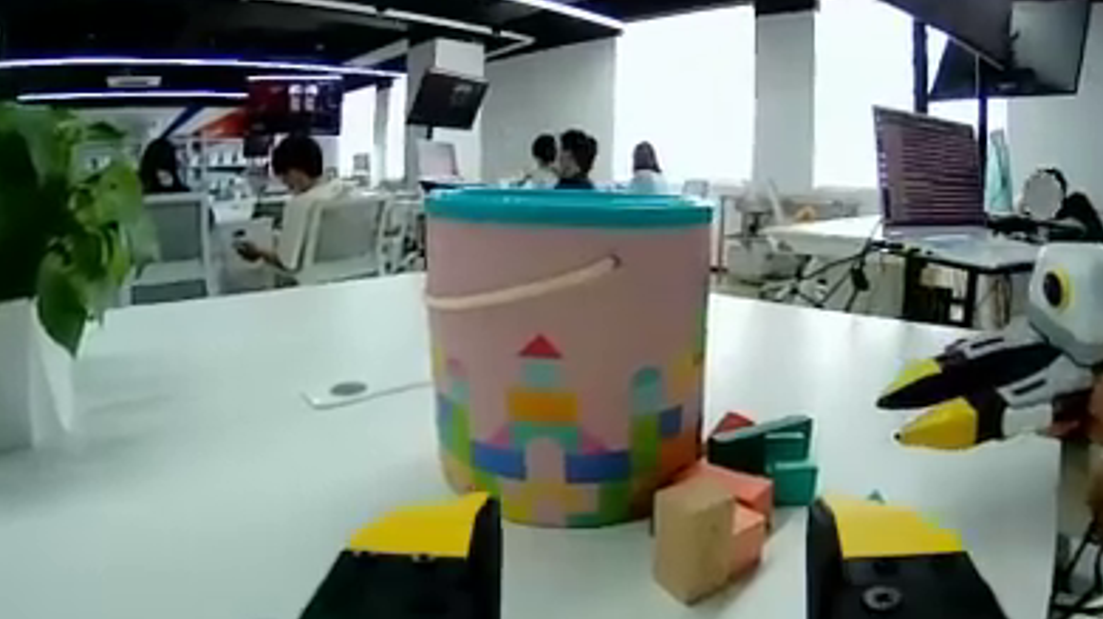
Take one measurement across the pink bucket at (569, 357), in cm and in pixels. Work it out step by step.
Actual size ≈ 17.3 cm
Edges: (431, 353), (702, 362)
Size in pixels = sqrt((702 - 431)^2 + (362 - 353)^2) = 271 px
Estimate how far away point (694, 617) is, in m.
0.261
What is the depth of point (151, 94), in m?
4.897
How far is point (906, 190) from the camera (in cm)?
101.8
